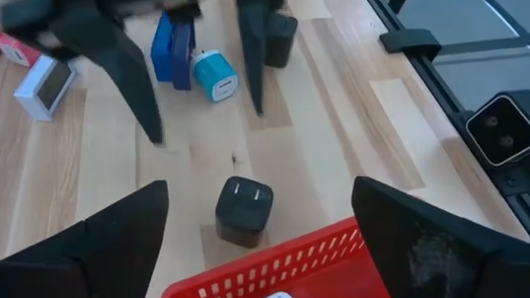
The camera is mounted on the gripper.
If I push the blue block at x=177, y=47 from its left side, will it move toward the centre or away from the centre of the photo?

toward the centre

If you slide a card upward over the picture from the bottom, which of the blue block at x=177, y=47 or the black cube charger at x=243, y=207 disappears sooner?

the black cube charger

